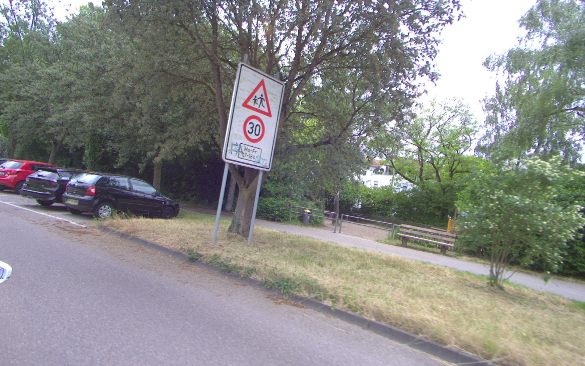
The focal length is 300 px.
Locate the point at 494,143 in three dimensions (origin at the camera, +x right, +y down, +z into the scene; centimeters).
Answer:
(1653, -381, 2474)

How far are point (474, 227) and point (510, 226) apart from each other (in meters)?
0.82

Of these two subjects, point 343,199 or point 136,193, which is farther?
point 343,199

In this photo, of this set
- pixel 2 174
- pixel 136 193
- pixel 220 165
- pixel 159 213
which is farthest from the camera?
pixel 220 165

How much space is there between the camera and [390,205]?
35.2 m

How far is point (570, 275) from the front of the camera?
10.6 m

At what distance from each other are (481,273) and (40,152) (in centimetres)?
3988

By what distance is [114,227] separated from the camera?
24.6ft

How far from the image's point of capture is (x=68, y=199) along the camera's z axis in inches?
367

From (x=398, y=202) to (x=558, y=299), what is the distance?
26.9 metres

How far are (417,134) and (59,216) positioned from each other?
10.9m

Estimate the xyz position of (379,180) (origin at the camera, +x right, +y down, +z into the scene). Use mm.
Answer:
(15464, -1915, 54144)

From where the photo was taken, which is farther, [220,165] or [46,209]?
[220,165]

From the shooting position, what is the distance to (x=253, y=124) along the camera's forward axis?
21.3ft

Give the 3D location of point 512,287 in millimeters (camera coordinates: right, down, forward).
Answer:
(5142, 2187, 7076)

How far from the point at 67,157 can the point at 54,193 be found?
83.0 feet

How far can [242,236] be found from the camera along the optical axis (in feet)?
25.1

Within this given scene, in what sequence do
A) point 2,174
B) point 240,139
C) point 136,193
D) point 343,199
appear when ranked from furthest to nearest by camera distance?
point 343,199
point 2,174
point 136,193
point 240,139

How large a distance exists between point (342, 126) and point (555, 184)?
4638mm

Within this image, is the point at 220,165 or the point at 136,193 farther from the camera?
the point at 220,165

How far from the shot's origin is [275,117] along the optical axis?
686cm

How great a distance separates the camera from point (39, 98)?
17.0 m

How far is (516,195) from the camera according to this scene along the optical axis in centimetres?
569
